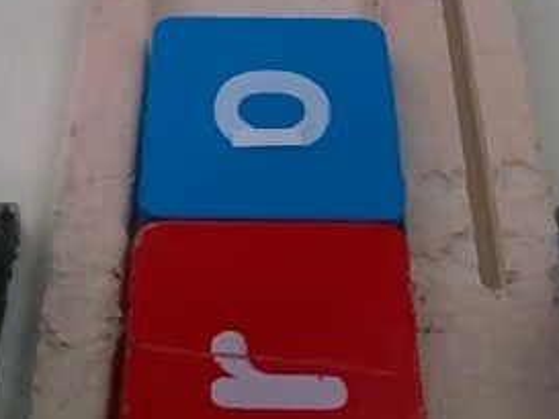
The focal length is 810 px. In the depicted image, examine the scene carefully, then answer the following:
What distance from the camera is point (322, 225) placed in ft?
0.287

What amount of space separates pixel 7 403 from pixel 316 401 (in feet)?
0.115

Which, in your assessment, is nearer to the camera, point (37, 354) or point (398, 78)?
point (37, 354)

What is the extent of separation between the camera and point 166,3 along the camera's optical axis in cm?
11.1

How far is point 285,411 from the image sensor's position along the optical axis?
78 millimetres

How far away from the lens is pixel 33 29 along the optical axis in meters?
0.109

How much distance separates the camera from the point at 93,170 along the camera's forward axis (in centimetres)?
9.5

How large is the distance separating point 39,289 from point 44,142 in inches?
0.79

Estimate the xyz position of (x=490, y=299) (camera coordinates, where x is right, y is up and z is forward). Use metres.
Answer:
(0.023, -0.010, 0.091)

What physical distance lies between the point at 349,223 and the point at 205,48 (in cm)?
2.9

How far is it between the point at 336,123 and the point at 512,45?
0.030 m

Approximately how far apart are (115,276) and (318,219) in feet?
0.076

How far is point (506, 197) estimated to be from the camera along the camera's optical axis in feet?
0.318

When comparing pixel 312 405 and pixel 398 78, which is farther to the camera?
pixel 398 78

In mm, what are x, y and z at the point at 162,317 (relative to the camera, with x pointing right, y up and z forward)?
(-12, -11, 81)

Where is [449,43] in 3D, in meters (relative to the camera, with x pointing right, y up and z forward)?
(0.022, 0.022, 0.108)

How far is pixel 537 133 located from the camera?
102 millimetres

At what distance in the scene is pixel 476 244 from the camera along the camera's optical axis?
9.4 centimetres

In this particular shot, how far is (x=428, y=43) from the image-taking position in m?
0.108

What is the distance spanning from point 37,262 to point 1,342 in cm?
1.0
